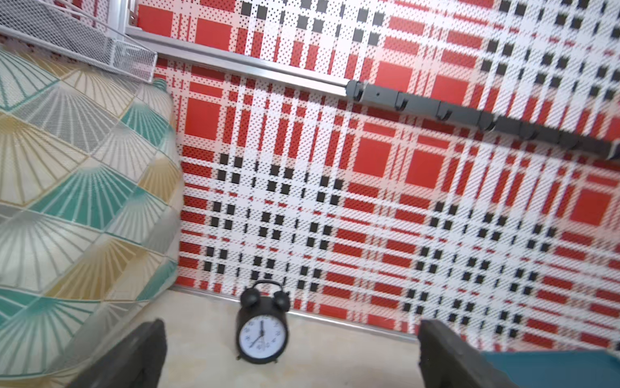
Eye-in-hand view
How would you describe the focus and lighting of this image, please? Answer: Brightly lit, slightly soft focus
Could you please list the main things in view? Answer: Alarm clock, plaid panel, rail with hooks, patterned cushion-like item, wire mesh rack, teal item, gripper fingers
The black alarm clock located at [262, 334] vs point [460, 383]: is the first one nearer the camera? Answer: No.
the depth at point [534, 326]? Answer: About 27.2 inches.
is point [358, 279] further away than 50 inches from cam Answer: No.
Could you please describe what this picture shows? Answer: A small black alarm clock stands on a pale surface in front of a red, white and black plaid panel with a metal rail, with a patterned cushion-like item on the left and dark gripper fingers at the bottom edge.
